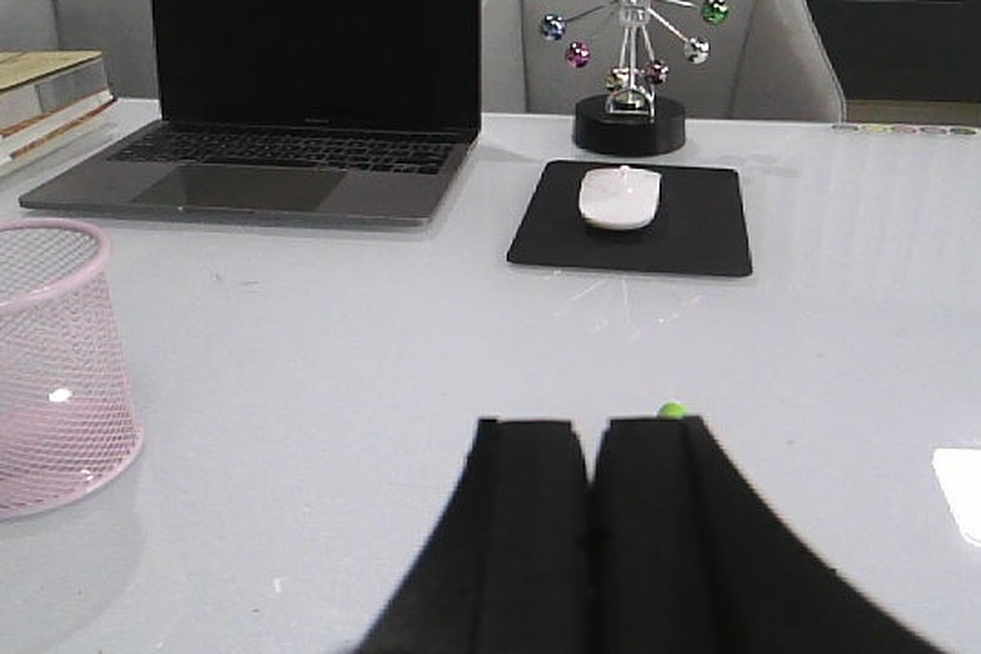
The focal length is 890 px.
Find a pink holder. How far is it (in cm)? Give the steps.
Location: (55, 364)
Edge pixels: (71, 224), (71, 502)
Size in the image = 502 - 224 = 278 px
True size ~ 12.0 cm
Distance from the camera = focal length * true size / size in the image = 890 * 12.0 / 278 = 38.4 cm
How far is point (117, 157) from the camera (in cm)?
74.4
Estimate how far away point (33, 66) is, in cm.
77.1
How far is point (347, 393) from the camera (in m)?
0.456
